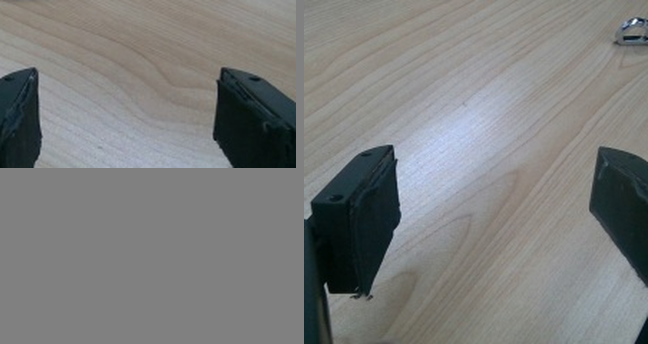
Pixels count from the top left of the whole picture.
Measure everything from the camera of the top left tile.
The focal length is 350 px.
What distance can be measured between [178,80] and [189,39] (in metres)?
0.03

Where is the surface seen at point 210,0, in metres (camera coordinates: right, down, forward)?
(0.042, -0.057, 0.246)

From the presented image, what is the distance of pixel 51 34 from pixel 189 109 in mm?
98

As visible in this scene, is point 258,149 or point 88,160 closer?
point 258,149

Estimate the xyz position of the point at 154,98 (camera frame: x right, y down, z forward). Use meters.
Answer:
(0.003, 0.008, 0.203)

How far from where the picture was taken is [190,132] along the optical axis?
0.640 feet

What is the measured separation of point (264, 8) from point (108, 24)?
4.22 inches

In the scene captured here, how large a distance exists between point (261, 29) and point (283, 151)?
176 mm

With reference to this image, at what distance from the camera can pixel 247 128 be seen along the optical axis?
8.6 centimetres

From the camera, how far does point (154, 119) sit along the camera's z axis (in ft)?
0.65

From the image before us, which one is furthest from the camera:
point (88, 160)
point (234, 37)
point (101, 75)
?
point (234, 37)

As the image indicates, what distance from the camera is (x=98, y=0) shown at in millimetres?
236

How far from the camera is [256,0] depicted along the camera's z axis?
0.819ft

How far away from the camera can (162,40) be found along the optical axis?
224 millimetres

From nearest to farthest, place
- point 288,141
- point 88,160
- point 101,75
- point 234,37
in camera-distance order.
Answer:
point 288,141 → point 88,160 → point 101,75 → point 234,37

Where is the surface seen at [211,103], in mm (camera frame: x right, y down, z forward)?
(35, 11, 206)

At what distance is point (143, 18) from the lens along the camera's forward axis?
23.2cm

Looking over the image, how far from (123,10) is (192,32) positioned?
0.157 ft

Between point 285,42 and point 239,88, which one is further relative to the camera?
point 285,42

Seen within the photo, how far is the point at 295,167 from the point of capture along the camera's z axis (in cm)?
7.4

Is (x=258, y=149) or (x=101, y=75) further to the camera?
(x=101, y=75)

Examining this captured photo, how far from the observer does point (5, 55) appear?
0.677ft

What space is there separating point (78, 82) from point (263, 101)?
0.445 ft
